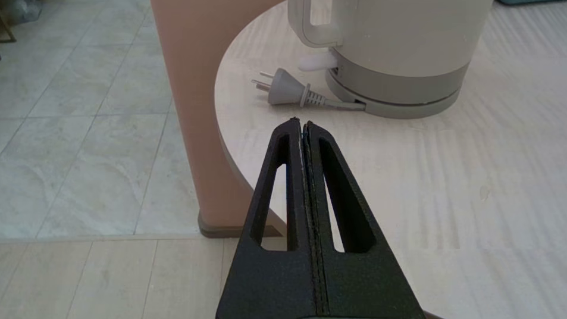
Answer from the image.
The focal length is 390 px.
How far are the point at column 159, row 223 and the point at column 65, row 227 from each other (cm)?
30.2 cm
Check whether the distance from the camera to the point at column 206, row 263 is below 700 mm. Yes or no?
No
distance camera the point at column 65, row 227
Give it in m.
1.220 m
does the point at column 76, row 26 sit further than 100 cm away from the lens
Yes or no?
Yes
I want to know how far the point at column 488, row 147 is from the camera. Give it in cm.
36.6 cm
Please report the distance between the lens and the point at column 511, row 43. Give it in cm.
50.6 cm
